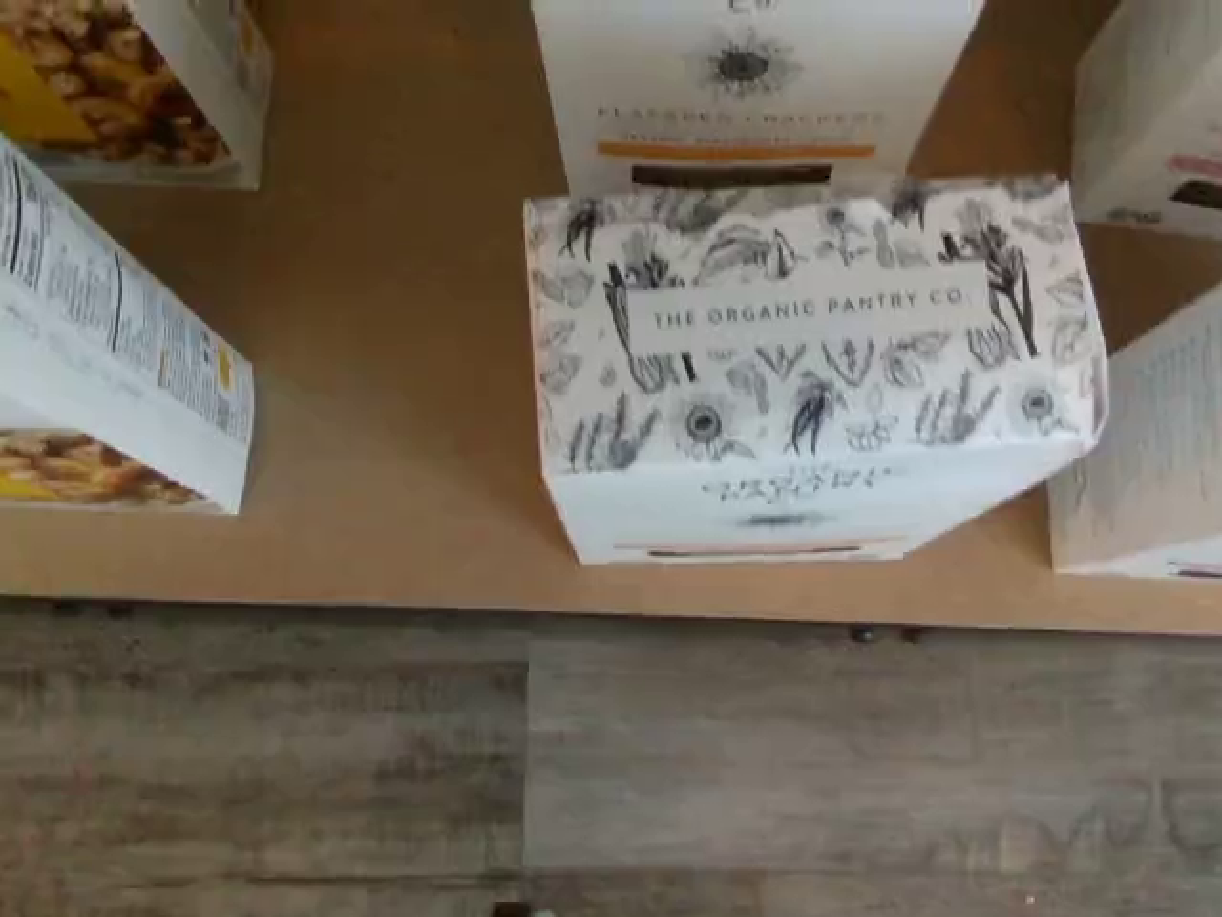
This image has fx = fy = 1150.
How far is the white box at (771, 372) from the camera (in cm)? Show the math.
Actual span ≈ 12.3 cm
Endpoints: (534, 389), (1104, 349)
Apparent span = √((1104 - 534)² + (389 - 349)²) = 571 px
Distance from the camera = focal length · actual span / apparent span = 1150 · 12.3 / 571 = 24.8 cm
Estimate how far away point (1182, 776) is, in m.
0.477
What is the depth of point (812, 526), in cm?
32.8
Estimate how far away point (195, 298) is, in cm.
44.3
